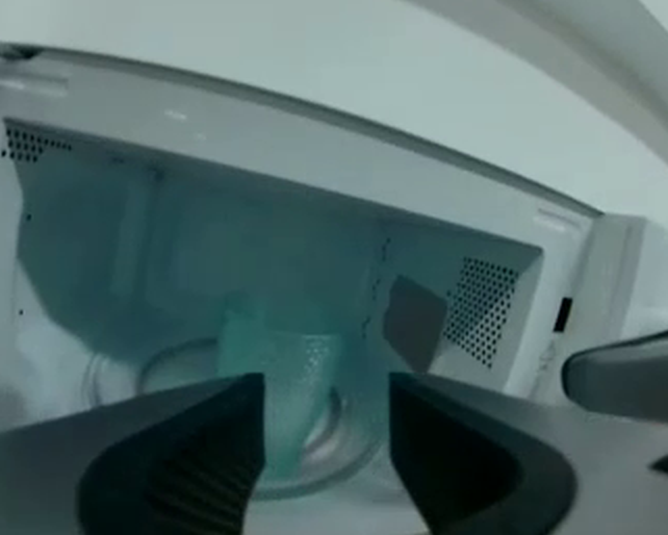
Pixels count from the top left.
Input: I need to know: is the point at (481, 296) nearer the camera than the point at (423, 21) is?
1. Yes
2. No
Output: 1. Yes
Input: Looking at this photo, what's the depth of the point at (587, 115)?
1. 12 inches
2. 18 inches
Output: 2. 18 inches
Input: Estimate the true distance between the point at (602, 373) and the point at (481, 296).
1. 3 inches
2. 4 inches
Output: 2. 4 inches
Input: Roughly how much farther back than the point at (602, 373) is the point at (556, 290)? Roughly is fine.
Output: 3 inches.
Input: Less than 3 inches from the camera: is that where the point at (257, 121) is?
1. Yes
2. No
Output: 2. No
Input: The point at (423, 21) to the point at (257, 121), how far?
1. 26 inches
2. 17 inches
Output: 2. 17 inches
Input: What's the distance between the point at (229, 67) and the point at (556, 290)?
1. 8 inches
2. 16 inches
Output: 2. 16 inches
